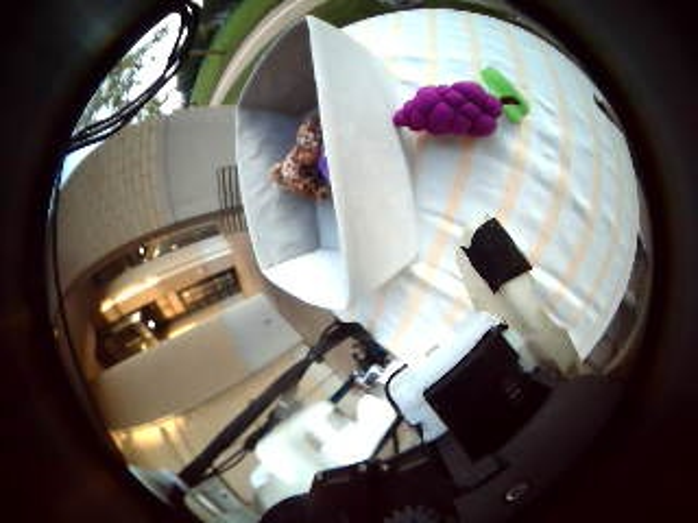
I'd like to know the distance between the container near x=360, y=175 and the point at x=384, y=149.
5.8 cm.
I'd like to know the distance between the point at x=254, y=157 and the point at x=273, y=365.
347.3 cm.
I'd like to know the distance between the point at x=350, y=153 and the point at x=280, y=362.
356.2 cm.
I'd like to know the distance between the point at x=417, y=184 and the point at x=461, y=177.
6.1 cm.
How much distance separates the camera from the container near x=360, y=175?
12.5 cm.
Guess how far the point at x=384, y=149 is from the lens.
14.9 cm.
